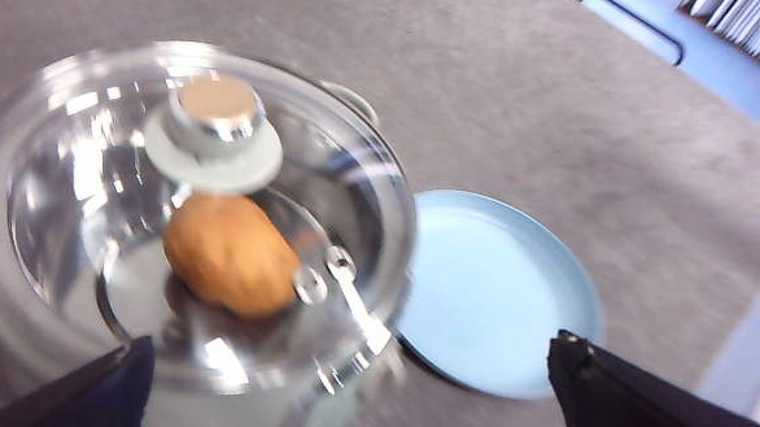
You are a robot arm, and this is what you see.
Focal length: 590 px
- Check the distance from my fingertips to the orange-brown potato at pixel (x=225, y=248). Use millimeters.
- ~232 mm
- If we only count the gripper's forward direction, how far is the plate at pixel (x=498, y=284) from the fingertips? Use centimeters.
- ~35.4 cm
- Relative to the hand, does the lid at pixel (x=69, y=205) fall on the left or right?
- left
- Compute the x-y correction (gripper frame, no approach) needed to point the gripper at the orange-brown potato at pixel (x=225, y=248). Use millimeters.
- left 77 mm and down 60 mm
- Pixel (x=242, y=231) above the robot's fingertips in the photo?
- yes
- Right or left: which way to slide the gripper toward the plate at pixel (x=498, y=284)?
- right
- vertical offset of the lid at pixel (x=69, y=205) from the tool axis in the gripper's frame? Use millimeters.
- down 39 mm
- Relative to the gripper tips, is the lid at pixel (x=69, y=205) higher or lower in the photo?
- higher
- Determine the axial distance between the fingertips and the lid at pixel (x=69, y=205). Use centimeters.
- ~22.8 cm
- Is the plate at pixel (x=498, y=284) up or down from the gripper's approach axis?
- down
